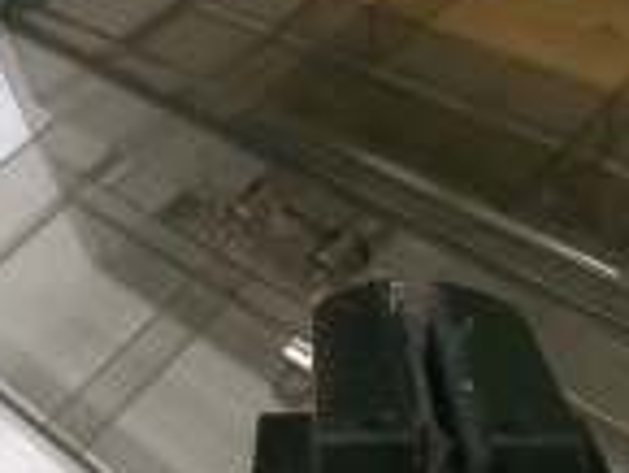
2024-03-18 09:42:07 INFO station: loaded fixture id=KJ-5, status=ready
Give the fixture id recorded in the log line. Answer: KJ-5
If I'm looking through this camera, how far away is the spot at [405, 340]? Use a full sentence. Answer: The camera sees the spot at [405, 340] at a depth of 3.8 inches.
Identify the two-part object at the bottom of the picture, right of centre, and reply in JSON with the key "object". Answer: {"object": "gripper fingers"}
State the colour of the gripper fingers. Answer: Black
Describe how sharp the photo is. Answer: Blurry and low resolution
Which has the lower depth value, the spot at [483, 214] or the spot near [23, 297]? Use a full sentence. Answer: Between the spot at [483, 214] and the spot near [23, 297], the one closer to the camera is the spot at [483, 214].
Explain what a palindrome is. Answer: A palindrome is a word or phrase that reads the same forwards and backwards.
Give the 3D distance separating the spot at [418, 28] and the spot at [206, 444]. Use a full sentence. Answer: A straight line from the spot at [418, 28] to the spot at [206, 444] would be 5.4 inches long.
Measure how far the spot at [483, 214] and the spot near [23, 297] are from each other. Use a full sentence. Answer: The real-world distance between the spot at [483, 214] and the spot near [23, 297] is approximately 8.0 inches.
